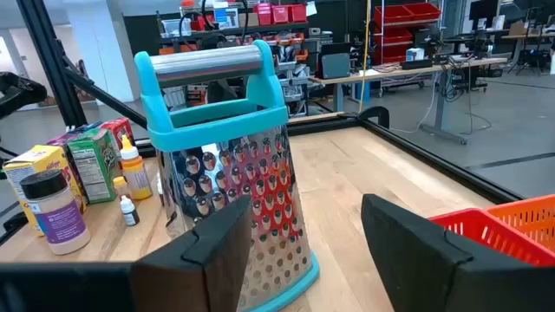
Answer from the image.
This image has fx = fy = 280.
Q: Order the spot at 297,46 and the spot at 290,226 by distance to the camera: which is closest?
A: the spot at 290,226
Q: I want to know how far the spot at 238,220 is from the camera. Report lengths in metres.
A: 0.08 meters
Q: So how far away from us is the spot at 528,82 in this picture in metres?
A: 4.67 meters
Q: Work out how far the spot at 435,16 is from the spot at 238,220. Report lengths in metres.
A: 5.72 meters
